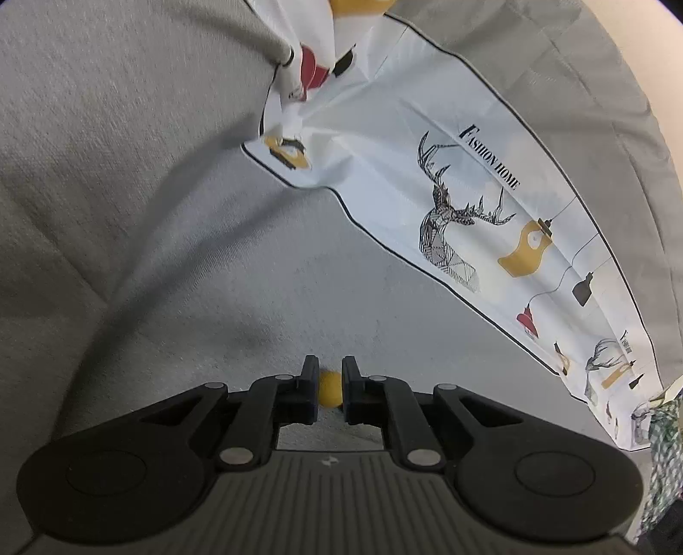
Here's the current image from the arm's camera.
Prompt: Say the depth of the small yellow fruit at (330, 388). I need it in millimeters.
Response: About 223 mm.

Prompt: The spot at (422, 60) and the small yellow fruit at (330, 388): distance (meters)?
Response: About 0.377 m.

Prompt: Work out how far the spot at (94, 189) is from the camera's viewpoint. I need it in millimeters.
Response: 83 mm, roughly.

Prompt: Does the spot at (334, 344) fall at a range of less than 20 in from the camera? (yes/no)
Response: Yes.

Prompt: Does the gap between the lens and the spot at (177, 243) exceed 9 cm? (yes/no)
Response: Yes.

